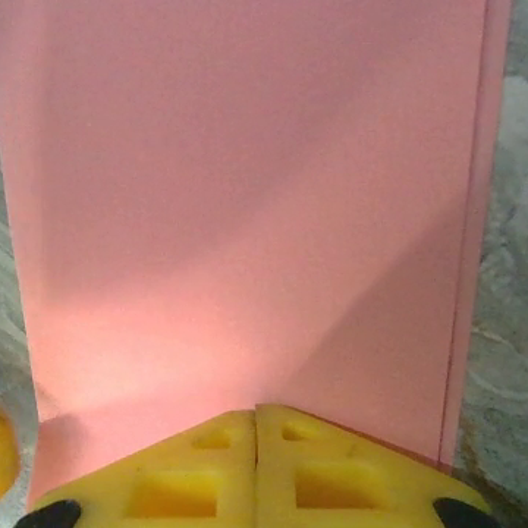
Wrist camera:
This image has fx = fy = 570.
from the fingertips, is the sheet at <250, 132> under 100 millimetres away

Yes.

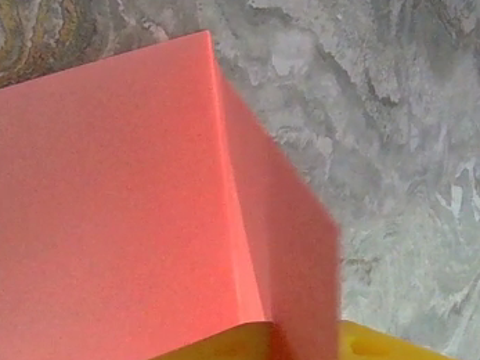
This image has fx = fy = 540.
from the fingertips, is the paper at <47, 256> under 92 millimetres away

Yes.

